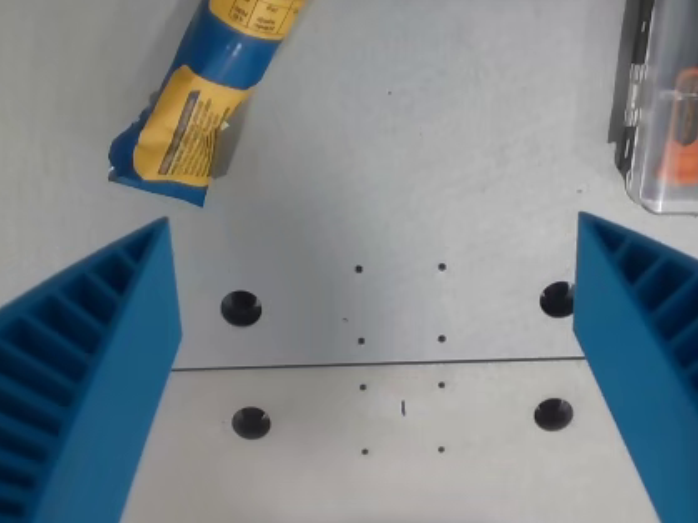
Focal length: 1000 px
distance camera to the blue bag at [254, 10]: 13.9 inches.
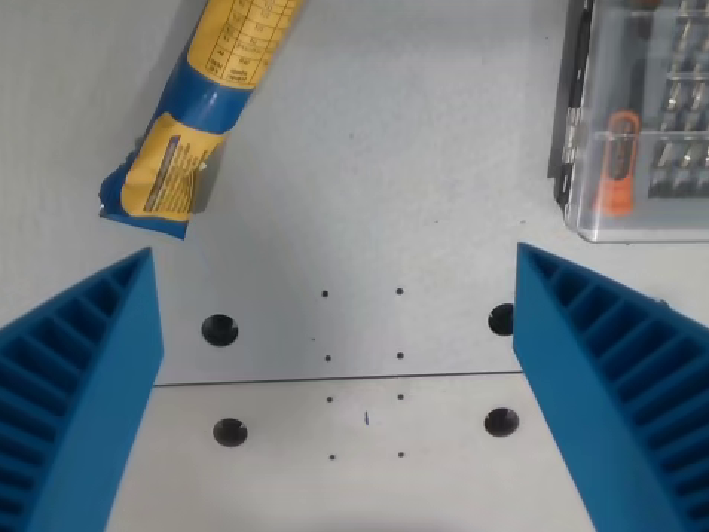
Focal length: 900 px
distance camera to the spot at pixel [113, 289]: 5.3 inches.
